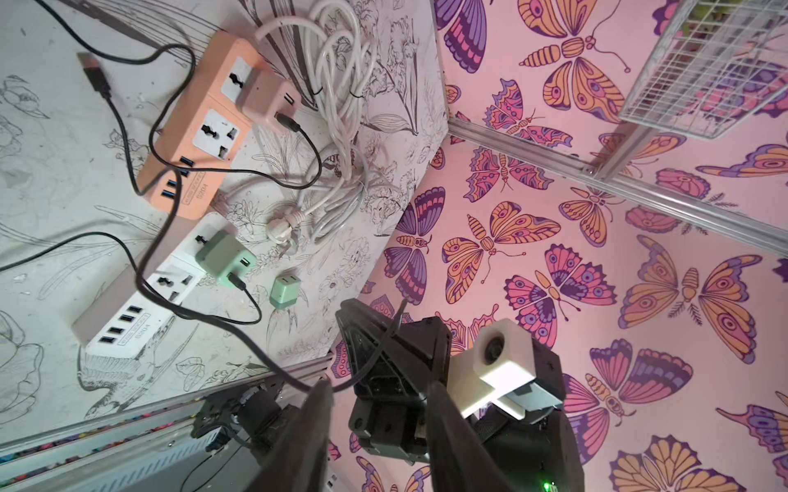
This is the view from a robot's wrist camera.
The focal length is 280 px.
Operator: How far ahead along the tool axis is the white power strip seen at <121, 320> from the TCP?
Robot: 13.6 cm
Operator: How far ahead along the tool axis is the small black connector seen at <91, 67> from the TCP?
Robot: 16.4 cm
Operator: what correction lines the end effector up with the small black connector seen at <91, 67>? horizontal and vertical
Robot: 20.5 cm left, 10.3 cm up
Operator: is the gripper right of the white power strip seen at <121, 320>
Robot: yes
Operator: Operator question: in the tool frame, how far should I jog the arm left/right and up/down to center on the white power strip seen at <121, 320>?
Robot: 24.1 cm left, 8.9 cm down
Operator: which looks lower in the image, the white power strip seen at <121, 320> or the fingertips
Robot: the fingertips
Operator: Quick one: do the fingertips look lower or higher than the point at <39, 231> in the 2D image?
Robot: lower
